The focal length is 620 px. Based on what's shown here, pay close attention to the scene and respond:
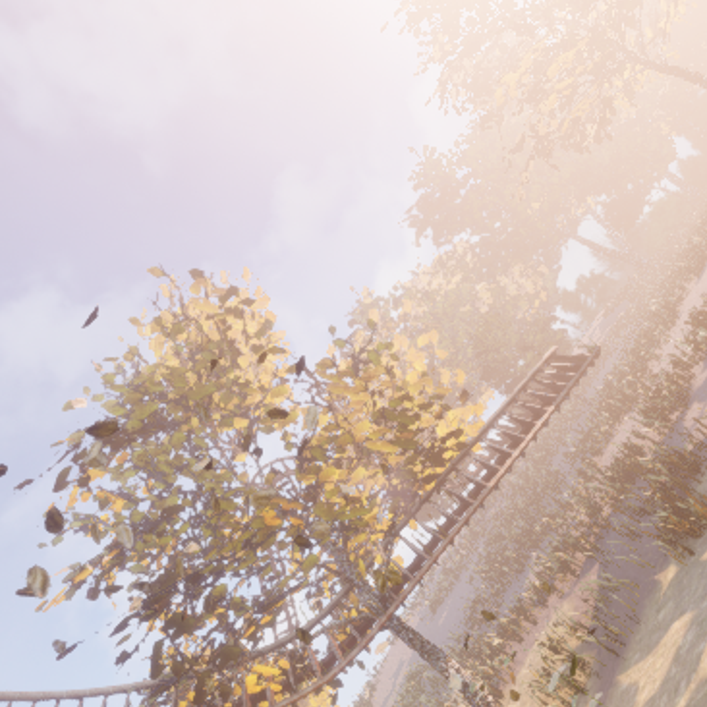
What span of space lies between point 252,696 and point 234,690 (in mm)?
1126

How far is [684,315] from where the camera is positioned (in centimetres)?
3563

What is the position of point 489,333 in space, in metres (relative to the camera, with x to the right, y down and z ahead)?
(12.01, -1.81, 52.86)

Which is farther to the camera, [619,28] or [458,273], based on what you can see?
[458,273]

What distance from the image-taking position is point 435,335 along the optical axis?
24.8 metres

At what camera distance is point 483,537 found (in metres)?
56.9

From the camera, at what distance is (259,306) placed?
1005 inches

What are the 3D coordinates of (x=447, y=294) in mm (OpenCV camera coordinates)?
(10491, -6496, 66832)

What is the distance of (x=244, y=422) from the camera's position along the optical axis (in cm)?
2468

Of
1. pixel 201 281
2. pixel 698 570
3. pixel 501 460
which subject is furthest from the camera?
pixel 501 460

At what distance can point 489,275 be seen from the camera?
2927 inches

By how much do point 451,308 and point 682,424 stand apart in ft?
154

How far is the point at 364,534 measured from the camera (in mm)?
20511

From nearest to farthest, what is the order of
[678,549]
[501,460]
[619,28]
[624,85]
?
[678,549] < [501,460] < [619,28] < [624,85]

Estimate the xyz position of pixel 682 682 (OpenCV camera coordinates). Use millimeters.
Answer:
(6580, 6530, 11954)

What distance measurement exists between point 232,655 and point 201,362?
9.54 m

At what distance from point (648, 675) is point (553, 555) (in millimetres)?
15121

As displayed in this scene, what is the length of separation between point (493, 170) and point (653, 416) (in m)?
57.6

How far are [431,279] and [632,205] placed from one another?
24400mm

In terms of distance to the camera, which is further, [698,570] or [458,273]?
[458,273]

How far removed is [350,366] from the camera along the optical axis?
21610mm

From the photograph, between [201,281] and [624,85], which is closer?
[201,281]

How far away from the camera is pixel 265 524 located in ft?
61.2
